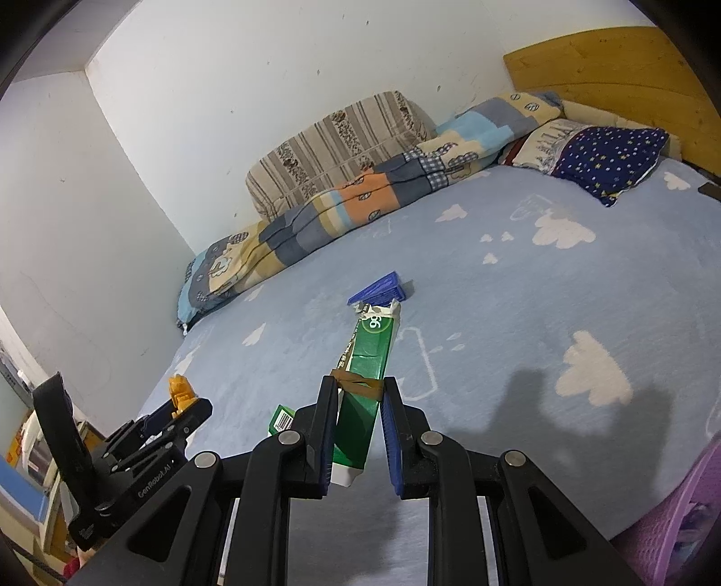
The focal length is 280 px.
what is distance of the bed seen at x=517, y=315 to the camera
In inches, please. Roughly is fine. 12 inches
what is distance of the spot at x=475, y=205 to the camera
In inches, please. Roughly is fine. 24 inches
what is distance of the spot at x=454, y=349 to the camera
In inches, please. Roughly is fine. 13 inches
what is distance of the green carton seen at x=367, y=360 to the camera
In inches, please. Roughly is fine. 4 inches
